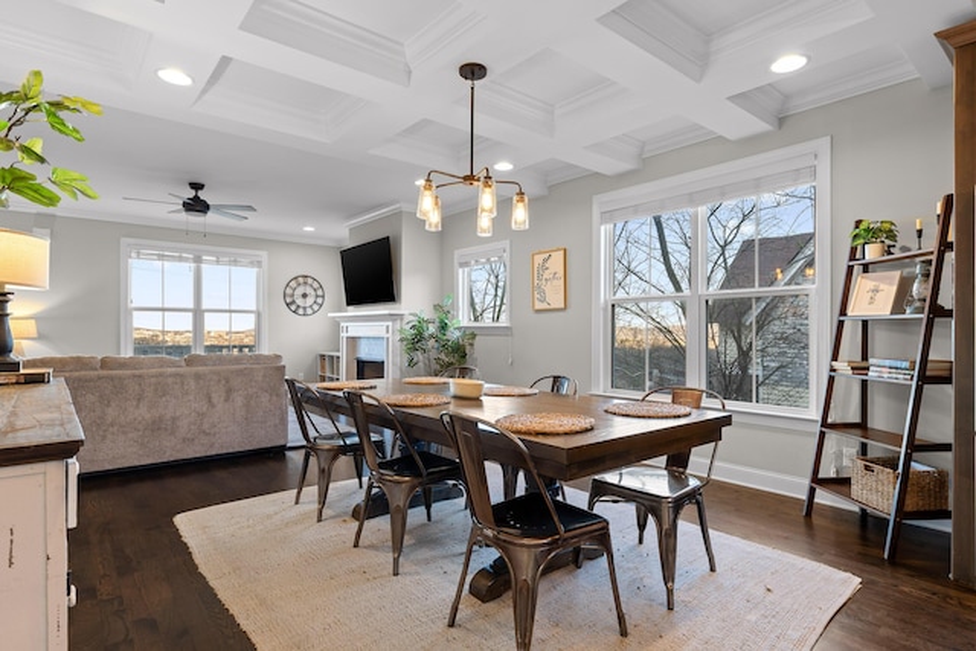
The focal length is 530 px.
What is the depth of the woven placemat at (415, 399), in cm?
258.7
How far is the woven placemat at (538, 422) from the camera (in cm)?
201.6
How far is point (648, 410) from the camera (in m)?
2.336
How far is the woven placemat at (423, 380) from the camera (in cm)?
356.1
